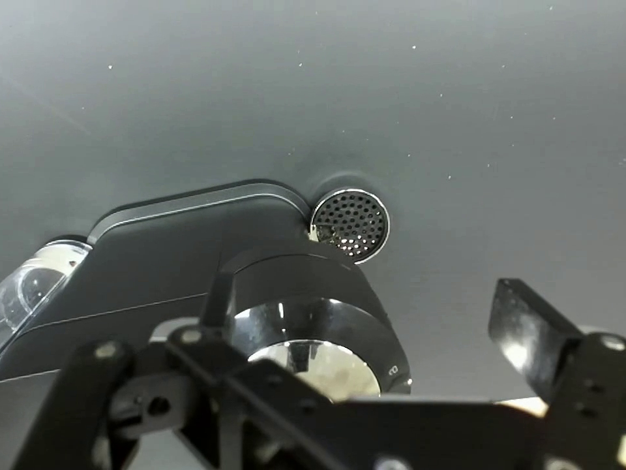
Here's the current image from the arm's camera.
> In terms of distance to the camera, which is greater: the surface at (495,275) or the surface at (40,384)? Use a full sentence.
Comparing the surface at (495,275) with the surface at (40,384), the object at greater depth is the surface at (495,275).
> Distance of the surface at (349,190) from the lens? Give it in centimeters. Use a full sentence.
Judging by eye, the surface at (349,190) is 53.0 centimetres from the camera.
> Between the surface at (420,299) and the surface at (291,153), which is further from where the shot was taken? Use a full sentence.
Of the surface at (291,153) and the surface at (420,299), the one sitting further away is the surface at (420,299).
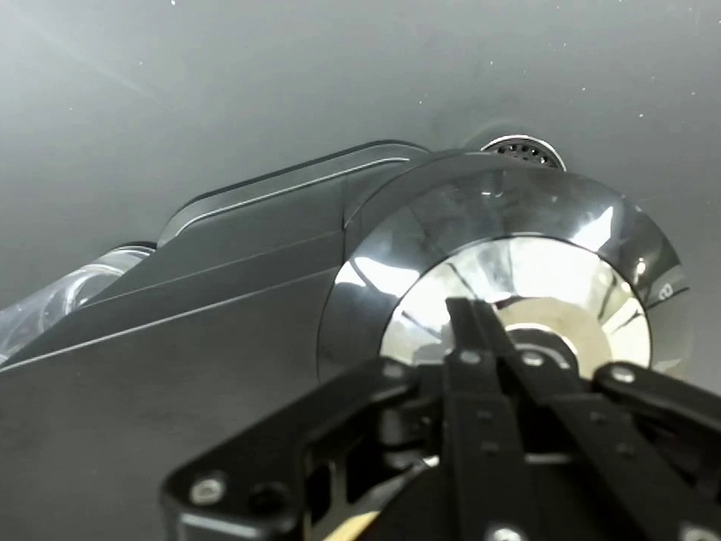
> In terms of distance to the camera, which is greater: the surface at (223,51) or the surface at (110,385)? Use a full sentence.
Comparing the surface at (223,51) with the surface at (110,385), the object at greater depth is the surface at (223,51).
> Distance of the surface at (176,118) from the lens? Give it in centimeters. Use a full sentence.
Judging by eye, the surface at (176,118) is 46.1 centimetres from the camera.
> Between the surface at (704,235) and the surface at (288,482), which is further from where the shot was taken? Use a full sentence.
Of the surface at (288,482) and the surface at (704,235), the one sitting further away is the surface at (704,235).
